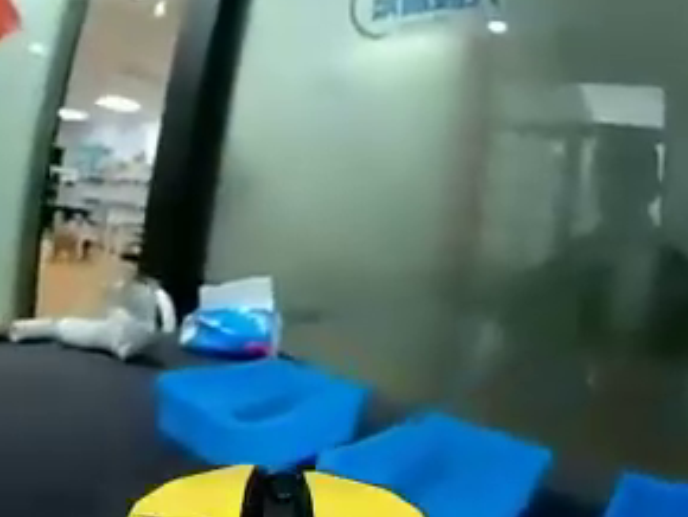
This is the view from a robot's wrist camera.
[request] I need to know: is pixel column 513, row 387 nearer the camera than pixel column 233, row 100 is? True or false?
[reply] true
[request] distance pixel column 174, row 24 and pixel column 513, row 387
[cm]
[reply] 118.9
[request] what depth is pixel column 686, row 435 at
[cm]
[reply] 40.8
